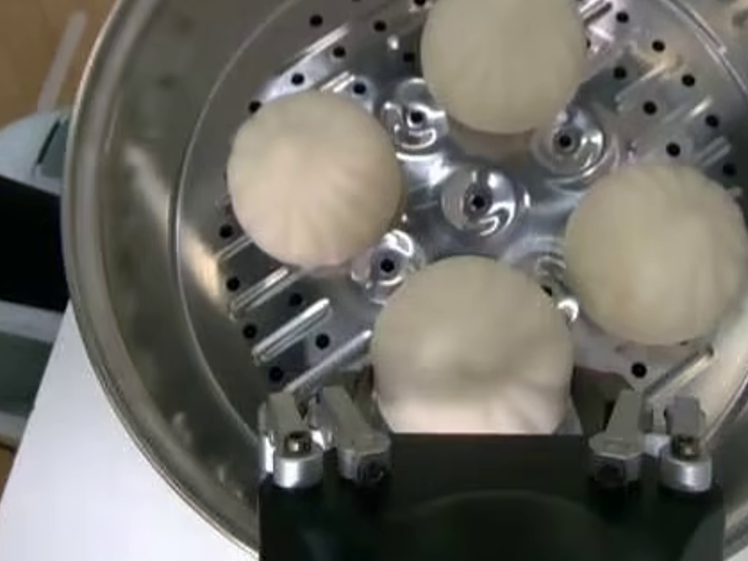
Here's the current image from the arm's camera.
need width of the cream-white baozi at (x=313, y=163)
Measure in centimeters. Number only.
7
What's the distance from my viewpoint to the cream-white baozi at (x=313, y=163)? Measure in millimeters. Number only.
227
